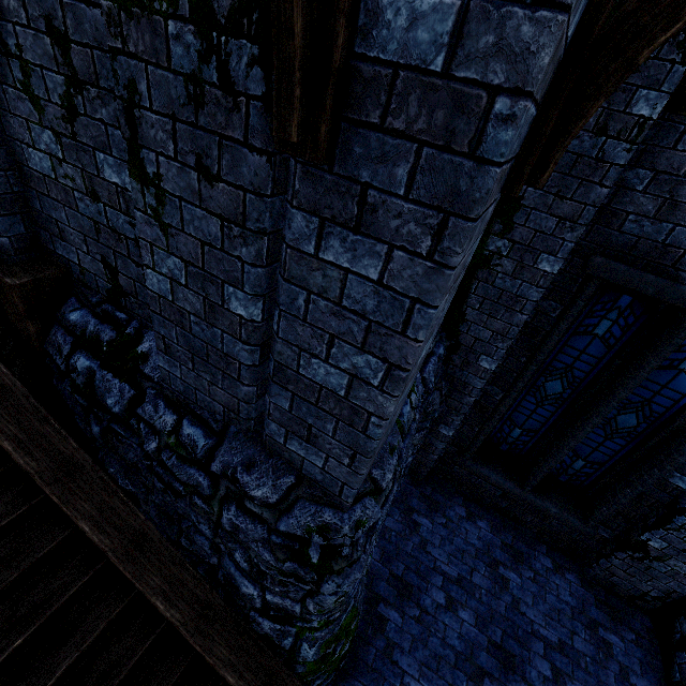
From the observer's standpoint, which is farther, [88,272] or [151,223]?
[88,272]

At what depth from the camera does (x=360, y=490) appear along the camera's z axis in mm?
2635

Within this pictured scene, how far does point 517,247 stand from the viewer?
12.7 feet

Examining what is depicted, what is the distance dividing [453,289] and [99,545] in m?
3.51

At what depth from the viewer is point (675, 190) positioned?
3.27 m

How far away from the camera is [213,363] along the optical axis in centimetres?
244

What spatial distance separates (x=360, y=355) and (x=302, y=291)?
44 cm

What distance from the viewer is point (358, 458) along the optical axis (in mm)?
2160

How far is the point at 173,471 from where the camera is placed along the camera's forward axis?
295 centimetres

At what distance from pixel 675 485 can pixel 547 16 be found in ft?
19.6

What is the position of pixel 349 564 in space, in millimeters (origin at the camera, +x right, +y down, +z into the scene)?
(55, 1732, 2684)

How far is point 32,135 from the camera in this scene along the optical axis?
267 centimetres

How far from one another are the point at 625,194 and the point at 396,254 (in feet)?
11.5

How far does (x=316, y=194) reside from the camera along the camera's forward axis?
1.46 m

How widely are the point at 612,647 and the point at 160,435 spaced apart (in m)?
6.82

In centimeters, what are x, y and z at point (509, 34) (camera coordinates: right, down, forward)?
(47, -86, 96)

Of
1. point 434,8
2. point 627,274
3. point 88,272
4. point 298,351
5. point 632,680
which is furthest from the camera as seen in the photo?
point 632,680

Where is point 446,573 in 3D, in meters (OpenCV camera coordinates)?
(1.58, 3.54, 5.25)

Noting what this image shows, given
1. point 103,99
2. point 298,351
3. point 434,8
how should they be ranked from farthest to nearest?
point 103,99, point 298,351, point 434,8

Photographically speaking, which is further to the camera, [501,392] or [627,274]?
[501,392]

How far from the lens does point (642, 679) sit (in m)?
4.71

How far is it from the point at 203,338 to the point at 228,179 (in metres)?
1.11
